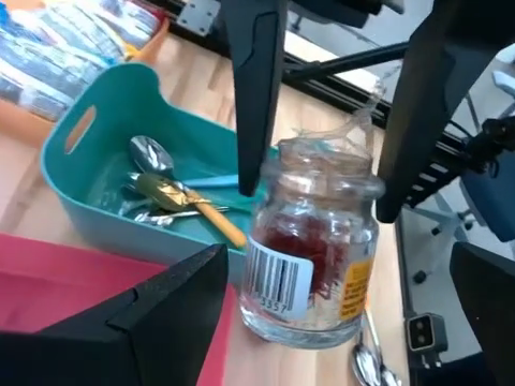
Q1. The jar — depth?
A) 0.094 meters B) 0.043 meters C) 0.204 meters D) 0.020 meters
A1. A

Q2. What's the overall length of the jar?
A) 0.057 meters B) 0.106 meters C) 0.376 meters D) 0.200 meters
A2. A

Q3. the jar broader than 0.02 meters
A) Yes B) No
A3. A

